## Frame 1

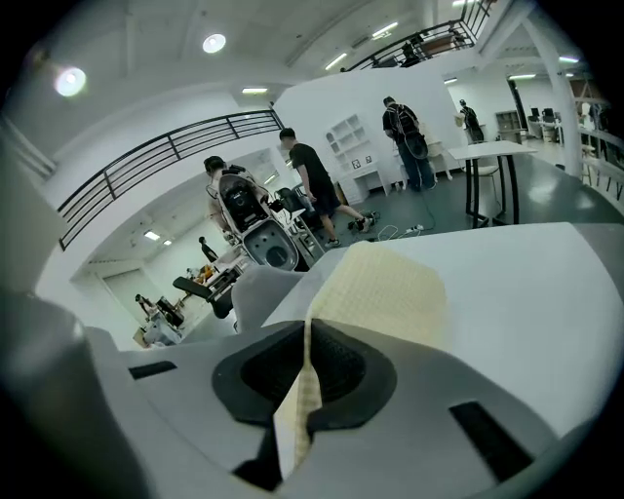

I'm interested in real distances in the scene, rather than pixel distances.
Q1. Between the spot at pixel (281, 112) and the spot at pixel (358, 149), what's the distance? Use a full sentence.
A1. The 3D distance between the spot at pixel (281, 112) and the spot at pixel (358, 149) comes to 2.68 m.

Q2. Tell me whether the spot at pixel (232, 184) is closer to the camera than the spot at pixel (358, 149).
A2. Yes.

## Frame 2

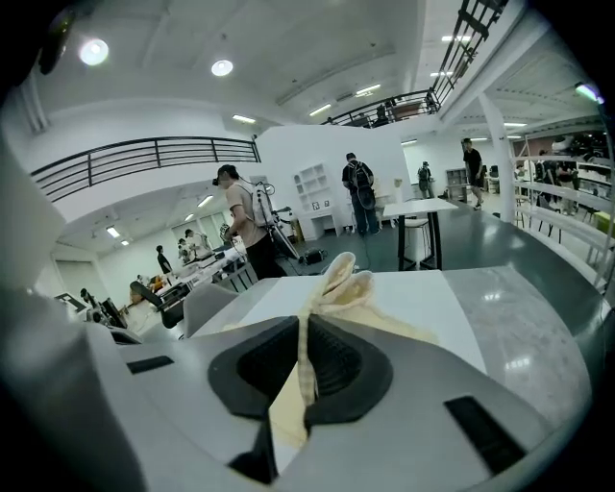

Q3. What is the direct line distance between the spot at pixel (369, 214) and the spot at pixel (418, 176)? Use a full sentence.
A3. The spot at pixel (369, 214) and the spot at pixel (418, 176) are 3.50 m apart.

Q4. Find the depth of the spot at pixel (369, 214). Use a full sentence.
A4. As far as I can tell, the spot at pixel (369, 214) is 2.98 m from the camera.

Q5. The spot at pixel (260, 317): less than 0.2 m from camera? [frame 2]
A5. No.

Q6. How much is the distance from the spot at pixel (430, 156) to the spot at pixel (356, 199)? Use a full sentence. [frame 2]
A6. The real-world distance between the spot at pixel (430, 156) and the spot at pixel (356, 199) is approximately 4.13 m.

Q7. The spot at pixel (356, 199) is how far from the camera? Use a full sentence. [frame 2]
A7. Along the camera's viewing axis, the spot at pixel (356, 199) is 2.93 m out.

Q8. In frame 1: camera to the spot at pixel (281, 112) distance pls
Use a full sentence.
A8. The image puts the spot at pixel (281, 112) at a depth of 3.52 m.

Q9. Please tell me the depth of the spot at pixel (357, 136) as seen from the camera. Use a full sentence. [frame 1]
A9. Measured from the camera, the spot at pixel (357, 136) is 2.86 m away.

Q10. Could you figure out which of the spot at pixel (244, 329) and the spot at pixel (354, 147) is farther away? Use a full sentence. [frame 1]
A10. Ranking the spot at pixel (244, 329) and the spot at pixel (354, 147) by depth, the farther comes out as the spot at pixel (354, 147).

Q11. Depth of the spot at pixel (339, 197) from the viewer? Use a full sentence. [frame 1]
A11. The z-distance from the camera to the spot at pixel (339, 197) is 3.69 m.

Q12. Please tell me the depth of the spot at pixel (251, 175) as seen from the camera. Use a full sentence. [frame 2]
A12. Seen from the camera, the spot at pixel (251, 175) lies at a depth of 4.21 m.

